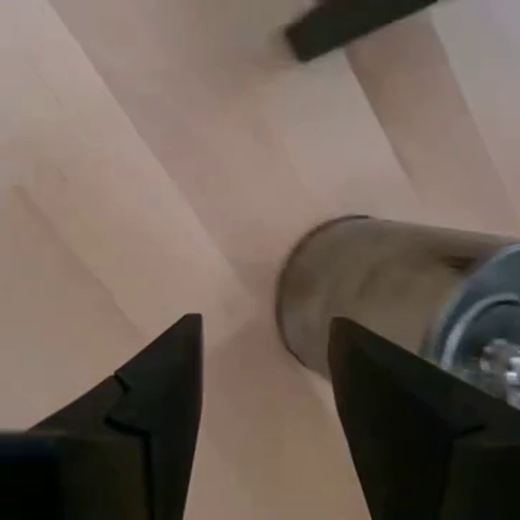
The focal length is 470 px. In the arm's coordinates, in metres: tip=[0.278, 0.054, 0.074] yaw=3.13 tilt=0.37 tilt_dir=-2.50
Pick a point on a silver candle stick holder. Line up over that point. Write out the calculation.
Silver candle stick holder: at (425, 325)
Spot straight below the gripper: (191, 277)
Error right in the picture ≈ 0.049 m
Error up in the picture ≈ -0.002 m
Picture right, in the arm's axes = (cos(yaw), sin(yaw)) = (cos(3.13), sin(3.13)) = (-1.000, 0.012)
Picture up, in the arm's axes = (-sin(yaw), cos(yaw)) = (-0.012, -1.000)
Move = error right * picture right + error up * picture up = 0.049 * (-1.000, 0.012) + (-0.002) * (-0.012, -1.000) = (-0.049, 0.003) m
Goal = tip + move = (0.278, 0.054) + (-0.049, 0.003) = (0.229, 0.057) m
Length of the move = sqrt((-0.049)^2 + 0.003^2) = 0.049 m
Lined up to begin with (within 0.02 m)? 0.049 >= 0.02, so no
